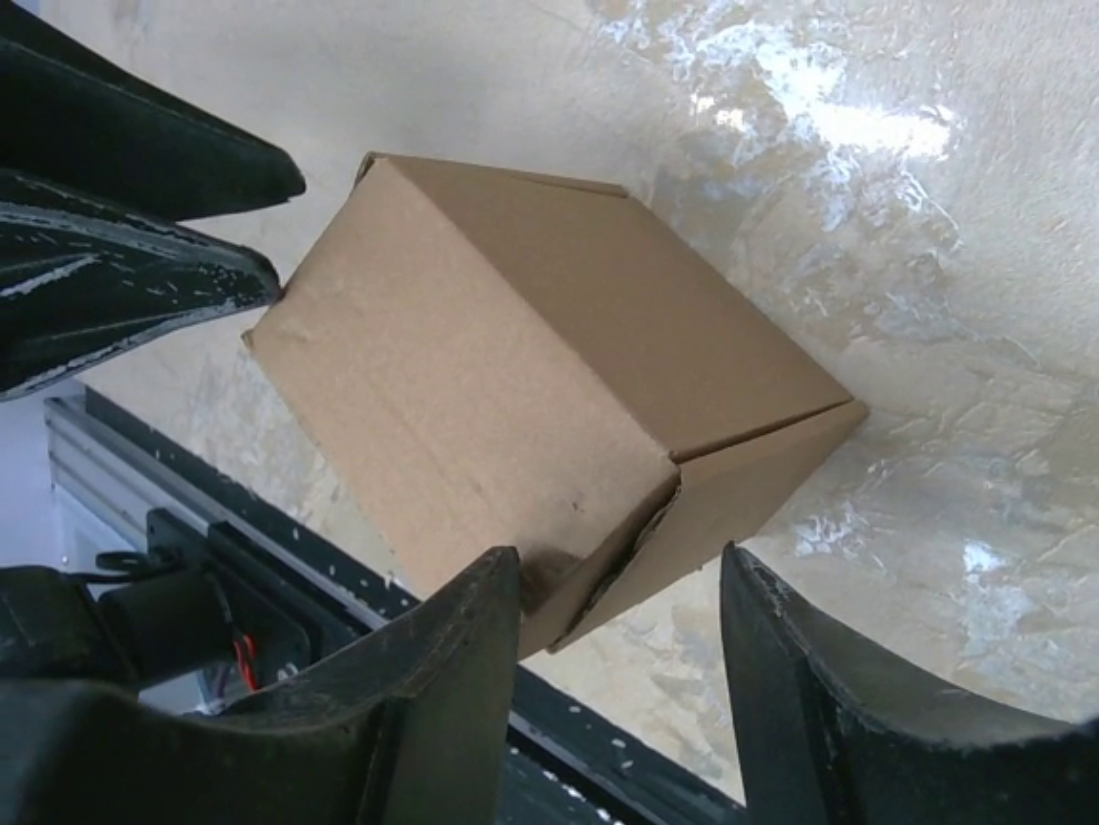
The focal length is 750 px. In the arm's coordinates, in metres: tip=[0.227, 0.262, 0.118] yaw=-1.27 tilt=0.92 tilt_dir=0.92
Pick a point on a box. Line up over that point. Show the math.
Box: pixel (506, 354)
Where the gripper would land: (621, 559)
Offset right in the picture ≈ -0.025 m
Offset up in the picture ≈ 0.039 m
Picture right, in the arm's axes = (cos(yaw), sin(yaw)) = (cos(-1.27), sin(-1.27)) = (0.296, -0.955)
Picture up, in the arm's axes = (-sin(yaw), cos(yaw)) = (0.955, 0.296)
Move = offset right * picture right + offset up * picture up = -0.025 * (0.296, -0.955) + 0.039 * (0.955, 0.296) = (0.030, 0.035) m
Goal = tip + move = (0.227, 0.262) + (0.030, 0.035) = (0.257, 0.297) m
Length of the move = sqrt(0.030^2 + 0.035^2) = 0.046 m
Lined up before the move (within 0.02 m)? 0.046 >= 0.02, so no
